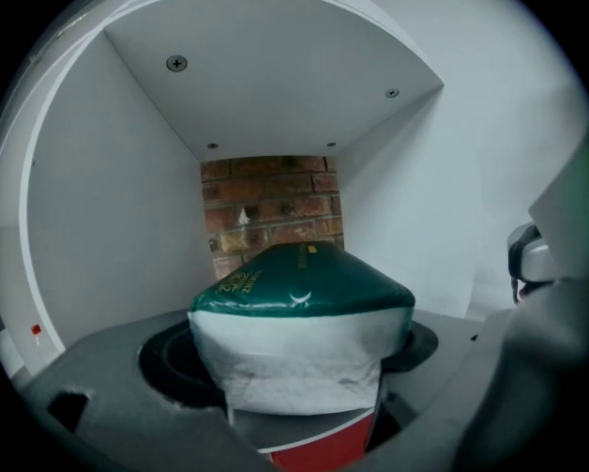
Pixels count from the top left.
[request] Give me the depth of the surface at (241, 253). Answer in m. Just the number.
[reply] 0.313
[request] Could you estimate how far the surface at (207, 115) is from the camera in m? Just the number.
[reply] 0.105
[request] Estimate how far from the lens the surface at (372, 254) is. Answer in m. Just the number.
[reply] 0.213
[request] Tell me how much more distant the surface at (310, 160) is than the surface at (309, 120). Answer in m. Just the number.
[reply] 0.196
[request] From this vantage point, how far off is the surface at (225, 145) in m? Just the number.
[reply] 0.171
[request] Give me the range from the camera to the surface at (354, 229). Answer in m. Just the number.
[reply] 0.250
